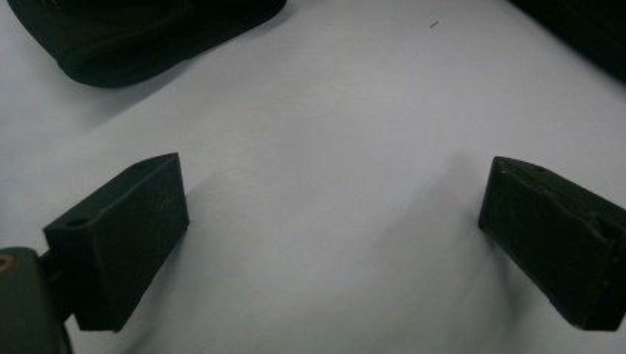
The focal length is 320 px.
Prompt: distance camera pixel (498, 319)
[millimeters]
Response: 90

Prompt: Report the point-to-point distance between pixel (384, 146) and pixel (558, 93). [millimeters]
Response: 76

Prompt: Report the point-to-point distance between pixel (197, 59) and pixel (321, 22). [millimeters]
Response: 53

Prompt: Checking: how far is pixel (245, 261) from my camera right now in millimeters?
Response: 95

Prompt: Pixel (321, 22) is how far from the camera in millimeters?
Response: 135

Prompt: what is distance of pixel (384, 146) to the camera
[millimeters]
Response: 112

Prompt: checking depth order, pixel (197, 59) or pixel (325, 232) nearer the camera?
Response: pixel (325, 232)

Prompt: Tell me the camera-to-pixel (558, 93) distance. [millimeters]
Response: 124

